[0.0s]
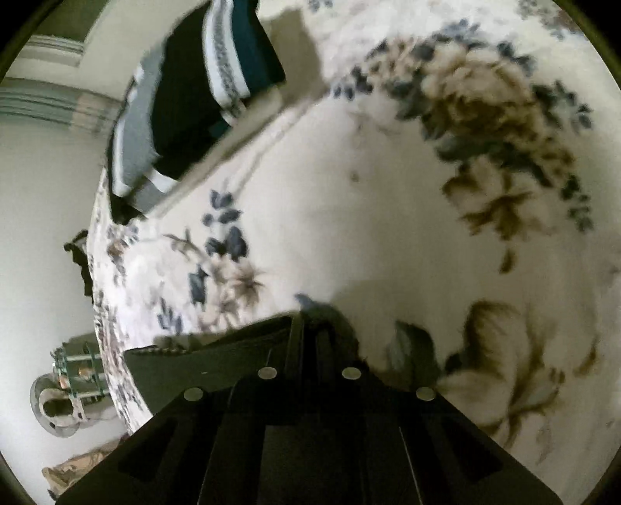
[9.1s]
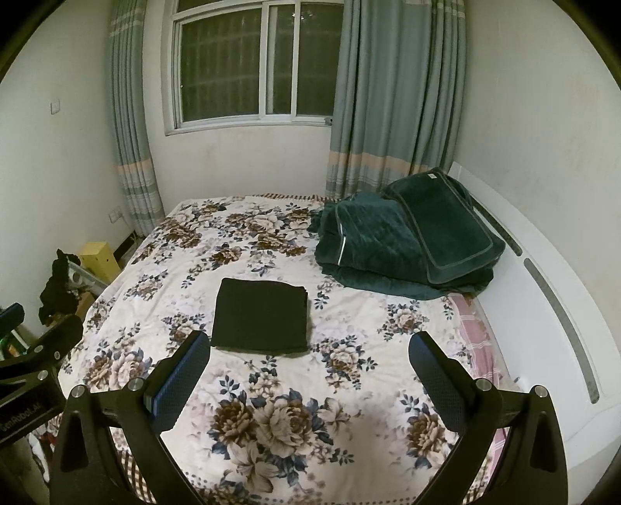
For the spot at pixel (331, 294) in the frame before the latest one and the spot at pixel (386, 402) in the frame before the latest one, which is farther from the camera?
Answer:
spot at pixel (331, 294) in the frame before the latest one
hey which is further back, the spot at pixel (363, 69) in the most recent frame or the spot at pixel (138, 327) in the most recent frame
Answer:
spot at pixel (363, 69) in the most recent frame
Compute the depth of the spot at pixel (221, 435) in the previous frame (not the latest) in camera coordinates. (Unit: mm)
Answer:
49
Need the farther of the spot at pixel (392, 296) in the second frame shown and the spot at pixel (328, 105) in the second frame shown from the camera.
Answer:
spot at pixel (328, 105) in the second frame shown
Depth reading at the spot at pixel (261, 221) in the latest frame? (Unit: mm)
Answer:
1213
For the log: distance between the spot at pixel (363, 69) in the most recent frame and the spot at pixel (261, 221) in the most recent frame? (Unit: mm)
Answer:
1101
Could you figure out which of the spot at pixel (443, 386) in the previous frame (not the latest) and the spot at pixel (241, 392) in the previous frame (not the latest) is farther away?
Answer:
spot at pixel (443, 386) in the previous frame (not the latest)
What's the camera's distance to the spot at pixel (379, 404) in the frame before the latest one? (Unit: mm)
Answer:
64
